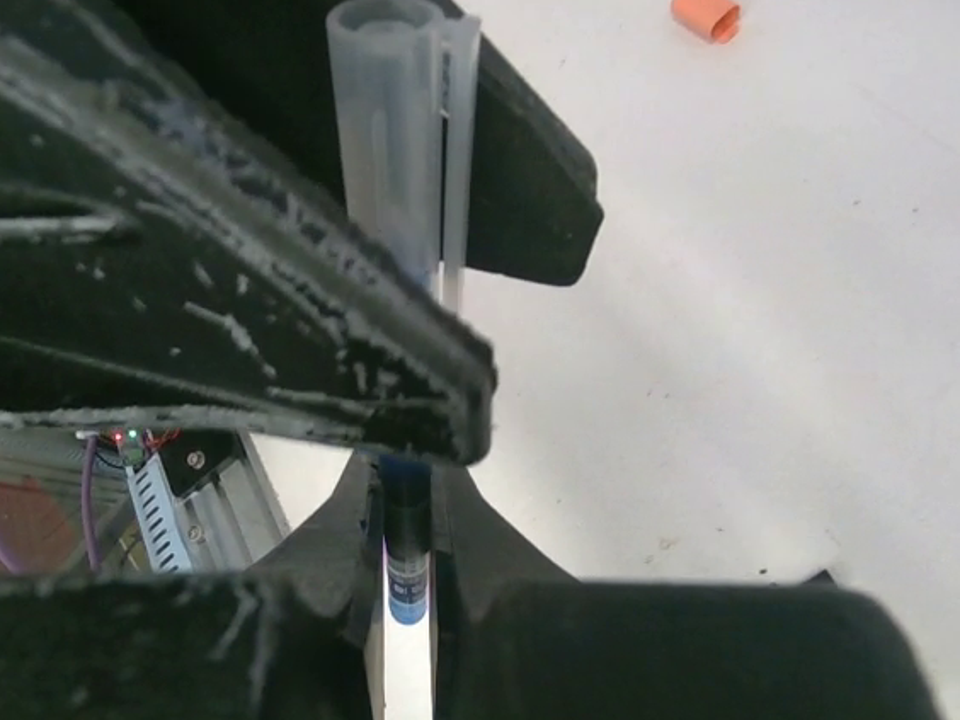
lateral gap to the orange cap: 18 centimeters right.
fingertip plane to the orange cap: 36 centimeters.
